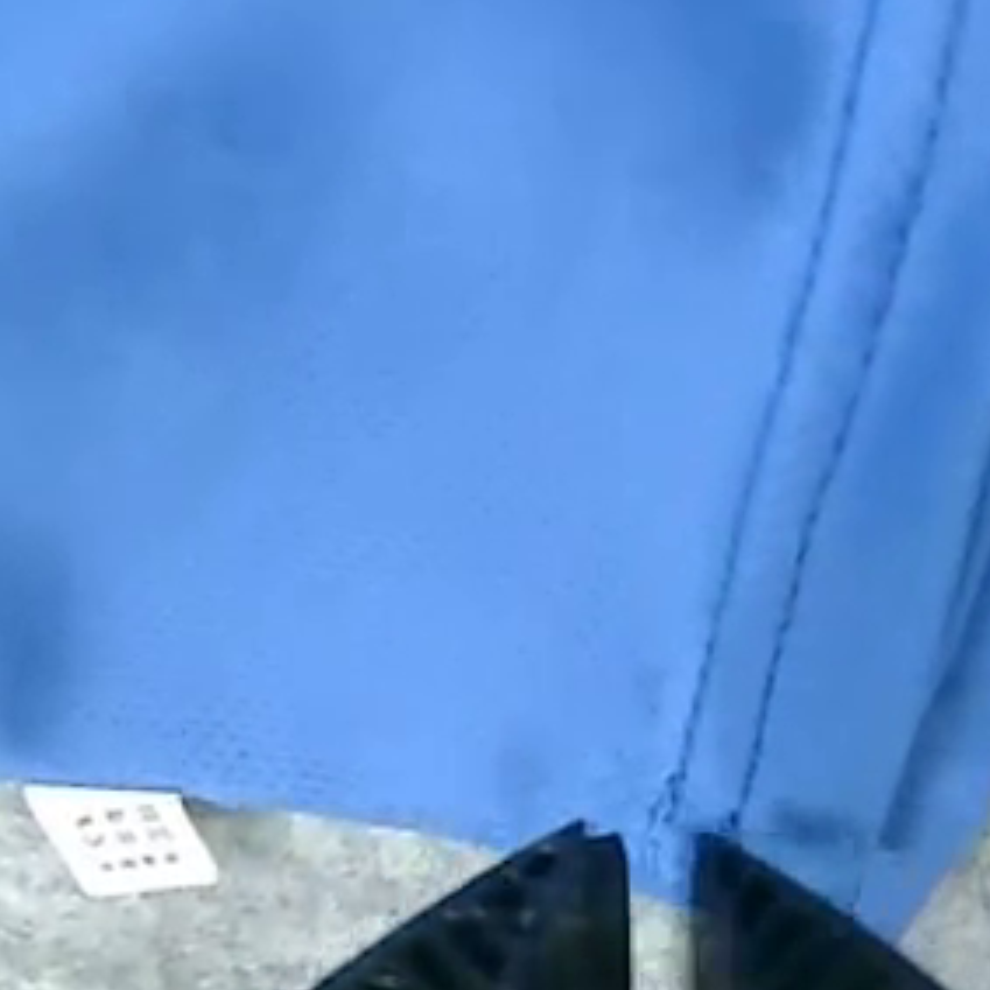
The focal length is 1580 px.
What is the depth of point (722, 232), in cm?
12.2
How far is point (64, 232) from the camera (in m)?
0.131
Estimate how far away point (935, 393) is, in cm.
12.2
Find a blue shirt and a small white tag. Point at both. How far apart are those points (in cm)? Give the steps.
Blue shirt: pixel (327, 313), depth: about 13.4 cm
Small white tag: pixel (124, 844), depth: about 17.1 cm
Gap in the image plane: about 5.8 cm
Depth gap = 17.1 - 13.4 = 3.7 cm
Straight-line distance = sqrt(gap in the image plane^2 + depth gap^2) = sqrt(5.8^2 + 3.7^2) = 6.9 cm
